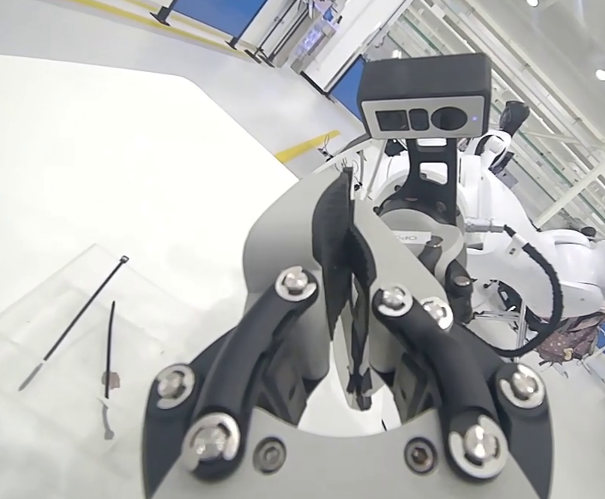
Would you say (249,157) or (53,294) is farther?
(249,157)

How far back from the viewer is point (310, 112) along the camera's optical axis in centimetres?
407.8

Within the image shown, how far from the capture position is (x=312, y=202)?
111 mm

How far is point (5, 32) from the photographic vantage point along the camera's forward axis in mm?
1517

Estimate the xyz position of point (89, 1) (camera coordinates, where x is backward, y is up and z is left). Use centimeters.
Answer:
(-224.0, 160.4, 140.6)

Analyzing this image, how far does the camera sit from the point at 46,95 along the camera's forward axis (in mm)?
405

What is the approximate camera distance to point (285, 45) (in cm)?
430.0

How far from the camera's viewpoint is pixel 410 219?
0.219m

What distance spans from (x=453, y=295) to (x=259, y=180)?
0.505 m

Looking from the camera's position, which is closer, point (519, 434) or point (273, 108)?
point (519, 434)

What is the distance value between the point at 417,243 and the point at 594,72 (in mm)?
5909

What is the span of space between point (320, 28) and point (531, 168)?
3511mm

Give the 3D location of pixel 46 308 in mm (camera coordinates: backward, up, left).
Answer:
(-262, -39, 172)

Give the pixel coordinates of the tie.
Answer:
(86, 308)

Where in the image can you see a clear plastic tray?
(7, 325)

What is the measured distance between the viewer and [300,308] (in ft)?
0.291

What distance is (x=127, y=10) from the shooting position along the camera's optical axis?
8.337 feet

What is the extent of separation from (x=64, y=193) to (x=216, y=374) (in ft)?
1.102

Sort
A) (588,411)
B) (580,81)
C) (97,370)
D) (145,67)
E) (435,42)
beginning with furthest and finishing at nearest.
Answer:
(435,42) → (580,81) → (588,411) → (145,67) → (97,370)
